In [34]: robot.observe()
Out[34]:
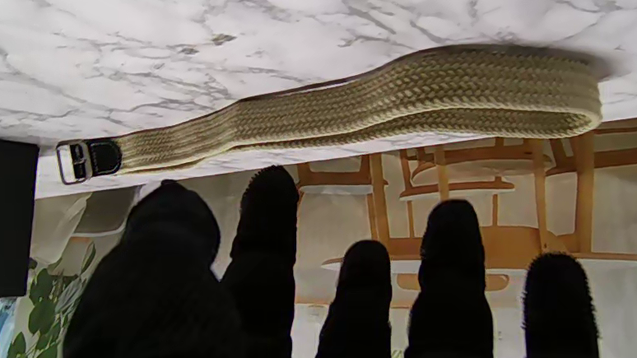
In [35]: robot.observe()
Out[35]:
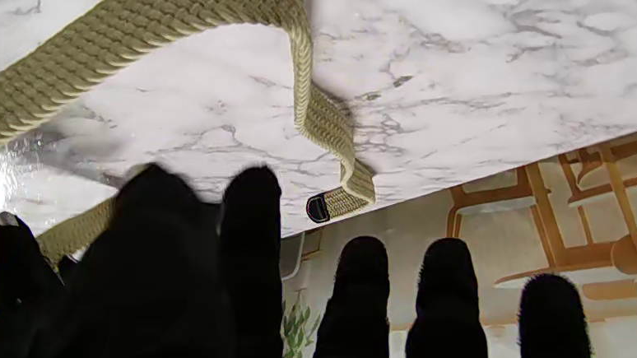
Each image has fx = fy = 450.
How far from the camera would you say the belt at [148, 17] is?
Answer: 13.8 cm.
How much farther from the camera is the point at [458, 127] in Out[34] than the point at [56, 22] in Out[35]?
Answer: 9.8 cm.
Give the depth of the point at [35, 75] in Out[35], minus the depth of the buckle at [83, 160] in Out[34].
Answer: -28.7 cm.
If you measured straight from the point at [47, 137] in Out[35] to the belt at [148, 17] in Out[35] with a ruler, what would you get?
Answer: 20.2 cm.
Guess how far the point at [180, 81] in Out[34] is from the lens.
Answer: 28.7 cm.
